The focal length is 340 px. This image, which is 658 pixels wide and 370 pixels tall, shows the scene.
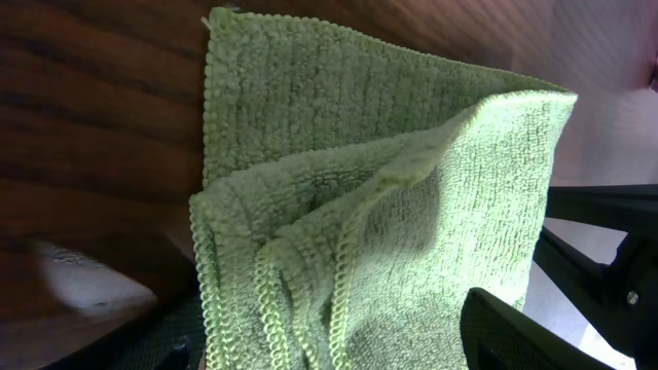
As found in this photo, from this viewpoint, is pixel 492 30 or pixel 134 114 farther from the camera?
pixel 492 30

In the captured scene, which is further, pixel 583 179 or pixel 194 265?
pixel 583 179

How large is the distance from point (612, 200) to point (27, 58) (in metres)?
0.18

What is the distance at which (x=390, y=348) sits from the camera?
0.11 metres

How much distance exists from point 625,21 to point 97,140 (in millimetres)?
417

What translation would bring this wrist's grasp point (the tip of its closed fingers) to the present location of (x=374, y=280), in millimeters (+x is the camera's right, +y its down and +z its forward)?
(14, -5, 6)

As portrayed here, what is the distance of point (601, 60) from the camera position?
0.945 feet

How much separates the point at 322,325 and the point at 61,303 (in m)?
0.06

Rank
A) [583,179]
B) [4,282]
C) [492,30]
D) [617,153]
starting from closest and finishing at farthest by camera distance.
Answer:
[4,282] < [492,30] < [583,179] < [617,153]

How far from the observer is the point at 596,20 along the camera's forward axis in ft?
0.82

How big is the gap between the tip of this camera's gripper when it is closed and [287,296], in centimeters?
1.7

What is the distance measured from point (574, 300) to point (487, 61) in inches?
4.63

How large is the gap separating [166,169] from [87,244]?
2.4 cm

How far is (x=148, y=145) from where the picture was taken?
0.254 ft

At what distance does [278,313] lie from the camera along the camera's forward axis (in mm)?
84

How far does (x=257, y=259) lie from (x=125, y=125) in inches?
1.66

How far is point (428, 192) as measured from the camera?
0.11 meters

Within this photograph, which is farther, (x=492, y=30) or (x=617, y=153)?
(x=617, y=153)

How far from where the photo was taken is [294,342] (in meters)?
0.09

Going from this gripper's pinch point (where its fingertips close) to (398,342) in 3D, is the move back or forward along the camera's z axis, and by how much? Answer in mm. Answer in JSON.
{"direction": "forward", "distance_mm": 19}

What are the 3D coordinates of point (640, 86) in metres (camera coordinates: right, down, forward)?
(0.395, -0.126, 0.423)

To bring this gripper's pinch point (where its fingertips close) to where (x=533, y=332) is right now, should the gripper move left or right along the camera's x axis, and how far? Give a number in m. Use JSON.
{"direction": "right", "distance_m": 0.042}

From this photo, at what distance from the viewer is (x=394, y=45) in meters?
0.11

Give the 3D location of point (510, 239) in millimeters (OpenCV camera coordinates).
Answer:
(75, 23, 139)

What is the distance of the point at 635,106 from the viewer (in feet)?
1.44

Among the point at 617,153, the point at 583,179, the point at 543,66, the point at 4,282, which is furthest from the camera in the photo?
the point at 617,153

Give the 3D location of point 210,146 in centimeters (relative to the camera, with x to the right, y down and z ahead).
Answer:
(-3.1, -1.0, 8.4)
